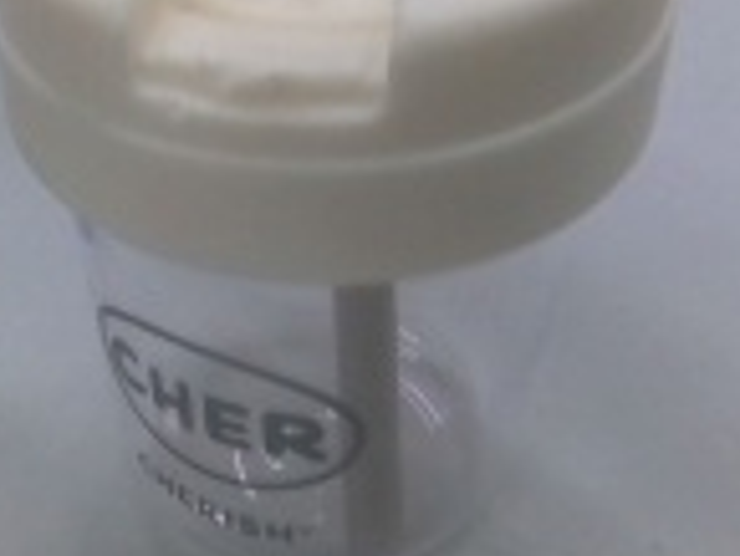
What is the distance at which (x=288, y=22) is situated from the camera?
108 mm

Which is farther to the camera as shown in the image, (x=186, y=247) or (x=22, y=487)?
(x=22, y=487)

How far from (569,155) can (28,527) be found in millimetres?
124

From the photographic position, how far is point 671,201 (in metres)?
0.264

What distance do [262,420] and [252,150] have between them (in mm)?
51

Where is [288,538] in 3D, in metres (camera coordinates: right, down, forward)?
(-0.013, 0.041, 0.174)

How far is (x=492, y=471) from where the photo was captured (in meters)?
0.209

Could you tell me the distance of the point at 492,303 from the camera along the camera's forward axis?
0.784 ft

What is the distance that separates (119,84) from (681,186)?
0.608ft

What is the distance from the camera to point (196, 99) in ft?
0.353

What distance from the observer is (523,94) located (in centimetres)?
11.2

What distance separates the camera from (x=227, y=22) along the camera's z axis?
0.108m

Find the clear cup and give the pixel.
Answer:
(298,415)

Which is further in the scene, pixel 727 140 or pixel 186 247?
pixel 727 140

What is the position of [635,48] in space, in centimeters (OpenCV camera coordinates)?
(2.7, -2.4, 12.0)

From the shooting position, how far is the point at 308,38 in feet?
0.349
